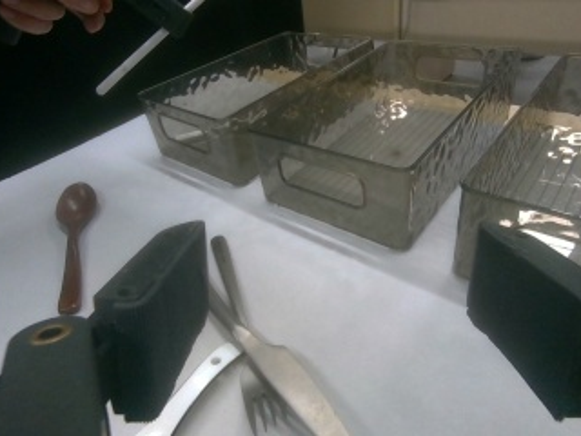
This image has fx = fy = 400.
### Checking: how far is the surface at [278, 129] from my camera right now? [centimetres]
37.1 centimetres

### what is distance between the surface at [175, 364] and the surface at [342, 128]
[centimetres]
40.7 centimetres

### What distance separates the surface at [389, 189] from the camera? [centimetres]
27.2 centimetres

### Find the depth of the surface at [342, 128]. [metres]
0.455 metres

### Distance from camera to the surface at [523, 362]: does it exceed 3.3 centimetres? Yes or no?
Yes

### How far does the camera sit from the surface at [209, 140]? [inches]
15.5 inches

